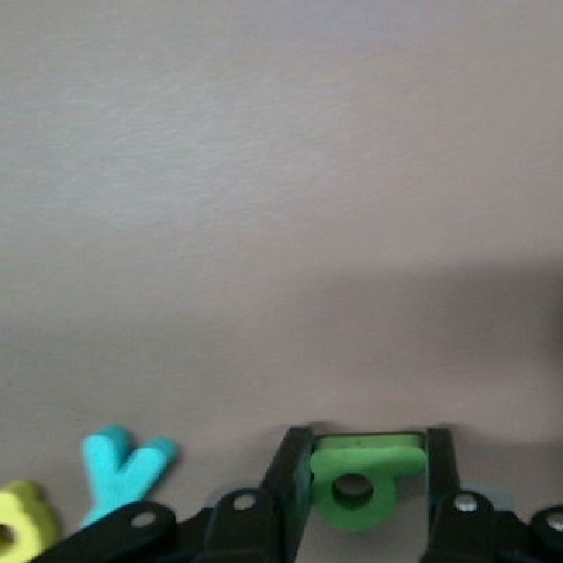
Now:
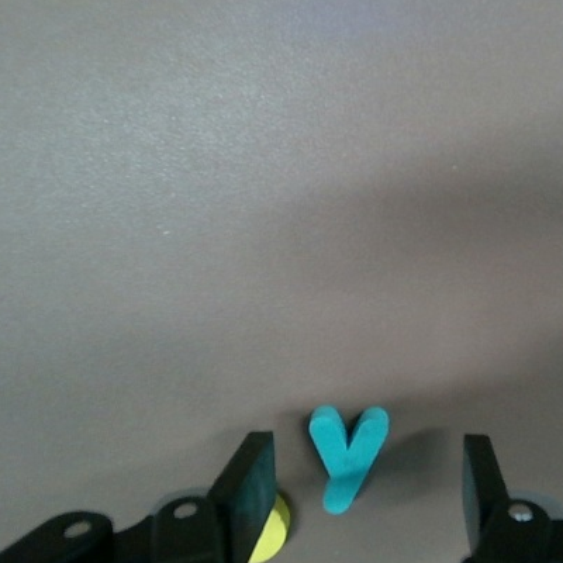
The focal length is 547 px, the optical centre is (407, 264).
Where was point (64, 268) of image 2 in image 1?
out of view
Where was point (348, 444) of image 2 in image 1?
[121, 470]
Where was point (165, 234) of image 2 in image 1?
out of view
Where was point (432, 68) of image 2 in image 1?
[277, 116]
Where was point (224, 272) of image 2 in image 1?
[41, 271]
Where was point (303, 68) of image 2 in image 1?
[155, 92]
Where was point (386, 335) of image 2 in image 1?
[186, 367]
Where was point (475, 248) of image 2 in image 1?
[287, 298]
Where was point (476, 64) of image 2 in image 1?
[319, 121]
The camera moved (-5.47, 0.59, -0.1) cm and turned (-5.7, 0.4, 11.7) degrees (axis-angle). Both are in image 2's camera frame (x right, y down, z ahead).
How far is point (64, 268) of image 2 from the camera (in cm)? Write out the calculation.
In image 1: out of view, so can't triangulate
Depth by eye ≈ 16.2 cm
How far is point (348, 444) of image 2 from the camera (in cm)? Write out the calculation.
In image 1: (121, 470)
Lens distortion: small
Without the rotation = (121, 470) rotated by (5.7, -0.4, -11.7) degrees = (167, 462)
Disparity in x = 167 - 348 = -181 px
Pixels from centre = 167 - 407 = -240 px
Depth = (focal length × move right - pixels from centre × move ahead) / disparity = (547 × (-5.47) - (-240) × (-0.1)) / (-181) = (-2992.09 - 24) / (-181) = -3016.09 / (-181) = 16.7 cm
